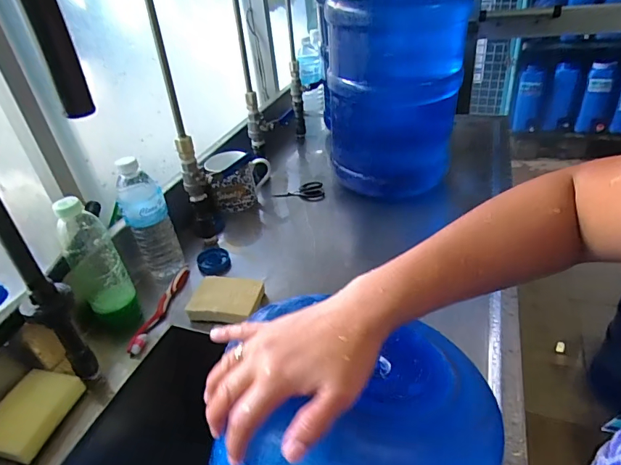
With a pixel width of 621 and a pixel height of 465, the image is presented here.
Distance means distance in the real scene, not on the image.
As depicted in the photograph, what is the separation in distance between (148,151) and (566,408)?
4.750 feet

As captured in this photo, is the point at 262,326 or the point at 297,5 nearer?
the point at 262,326

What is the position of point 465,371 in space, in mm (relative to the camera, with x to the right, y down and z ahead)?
(146, 131, 391)

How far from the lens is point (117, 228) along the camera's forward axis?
0.70m

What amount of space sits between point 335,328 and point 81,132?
0.63 meters

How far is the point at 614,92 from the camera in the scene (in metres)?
2.31

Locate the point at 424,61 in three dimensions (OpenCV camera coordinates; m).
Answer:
(0.224, -0.337, 0.833)

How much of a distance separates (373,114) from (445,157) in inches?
6.79

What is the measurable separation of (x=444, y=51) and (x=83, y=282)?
2.479ft

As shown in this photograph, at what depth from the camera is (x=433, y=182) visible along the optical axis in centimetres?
84.6

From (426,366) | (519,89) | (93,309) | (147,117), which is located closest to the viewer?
(426,366)

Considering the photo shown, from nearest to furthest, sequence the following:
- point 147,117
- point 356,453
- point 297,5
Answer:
1. point 356,453
2. point 147,117
3. point 297,5

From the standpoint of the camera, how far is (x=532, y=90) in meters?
2.43

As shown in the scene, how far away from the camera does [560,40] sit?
2.19 m

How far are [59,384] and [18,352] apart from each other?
8.6 centimetres

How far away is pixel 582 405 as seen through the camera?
135.7cm

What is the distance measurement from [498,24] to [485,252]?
5.428 feet

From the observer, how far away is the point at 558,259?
0.34 metres

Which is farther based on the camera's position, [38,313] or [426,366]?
[38,313]

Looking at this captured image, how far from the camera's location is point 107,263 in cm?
57.6

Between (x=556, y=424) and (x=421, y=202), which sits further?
(x=556, y=424)

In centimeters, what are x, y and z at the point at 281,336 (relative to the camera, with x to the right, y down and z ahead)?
(-2.1, 7.7, 30.9)

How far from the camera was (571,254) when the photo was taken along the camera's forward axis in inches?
13.51
